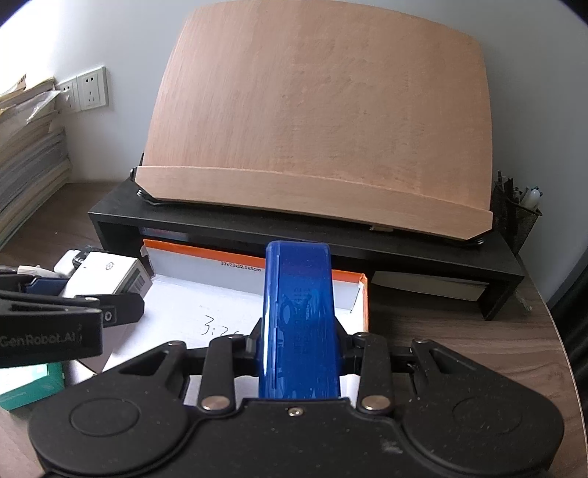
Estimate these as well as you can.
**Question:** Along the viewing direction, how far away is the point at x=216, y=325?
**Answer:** approx. 24.7 centimetres

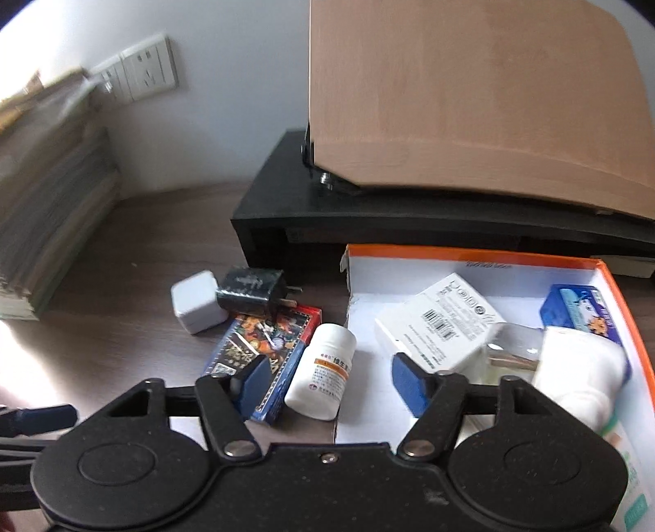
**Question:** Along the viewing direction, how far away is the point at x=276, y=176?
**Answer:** approx. 25.3 centimetres

